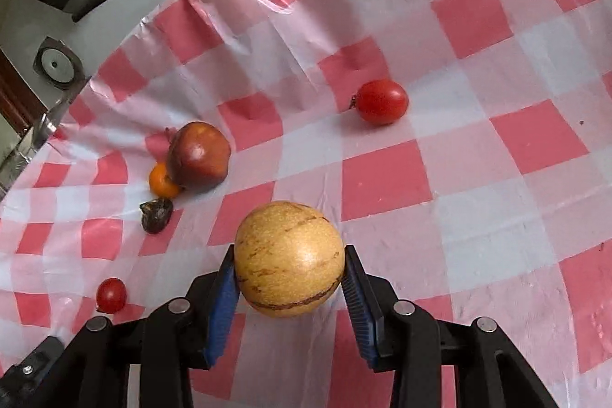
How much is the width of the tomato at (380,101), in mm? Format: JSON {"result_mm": 37}
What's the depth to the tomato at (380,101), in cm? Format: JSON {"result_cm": 19.3}
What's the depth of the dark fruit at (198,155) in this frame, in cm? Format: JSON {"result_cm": 24.4}
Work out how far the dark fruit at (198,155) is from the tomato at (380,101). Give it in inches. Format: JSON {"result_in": 6.3}
